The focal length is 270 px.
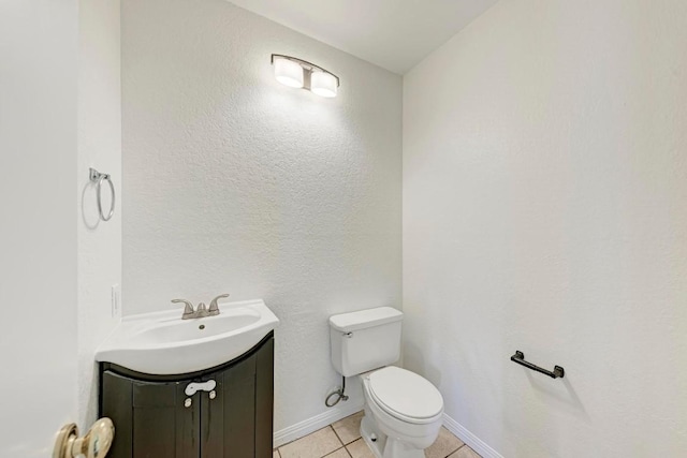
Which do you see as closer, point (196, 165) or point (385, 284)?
point (196, 165)

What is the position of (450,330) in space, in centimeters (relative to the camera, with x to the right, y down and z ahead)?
(67, 64, 170)

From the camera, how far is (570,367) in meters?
1.17

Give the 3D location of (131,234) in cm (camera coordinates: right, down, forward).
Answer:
(-97, 2, 124)

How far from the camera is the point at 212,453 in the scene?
3.57 ft

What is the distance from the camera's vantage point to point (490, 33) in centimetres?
148

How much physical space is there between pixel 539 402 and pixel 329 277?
123 centimetres

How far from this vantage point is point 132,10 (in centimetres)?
124

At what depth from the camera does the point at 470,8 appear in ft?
4.81

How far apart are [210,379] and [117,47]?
4.83 feet

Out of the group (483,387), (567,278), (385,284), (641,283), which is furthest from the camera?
(385,284)

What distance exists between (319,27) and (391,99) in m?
0.70

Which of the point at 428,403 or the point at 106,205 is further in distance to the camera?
the point at 428,403

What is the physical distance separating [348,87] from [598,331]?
186cm

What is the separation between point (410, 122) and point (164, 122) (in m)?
1.56

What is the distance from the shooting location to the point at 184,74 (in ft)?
4.41

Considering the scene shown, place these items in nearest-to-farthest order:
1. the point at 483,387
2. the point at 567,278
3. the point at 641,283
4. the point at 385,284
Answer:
the point at 641,283 → the point at 567,278 → the point at 483,387 → the point at 385,284

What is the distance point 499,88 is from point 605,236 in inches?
35.0

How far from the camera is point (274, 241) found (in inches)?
61.6

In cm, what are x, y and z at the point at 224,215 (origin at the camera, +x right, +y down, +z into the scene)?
(-63, -7, 144)

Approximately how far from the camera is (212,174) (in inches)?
55.2

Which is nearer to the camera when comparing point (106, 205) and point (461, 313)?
point (106, 205)

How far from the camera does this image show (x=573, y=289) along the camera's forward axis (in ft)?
3.82
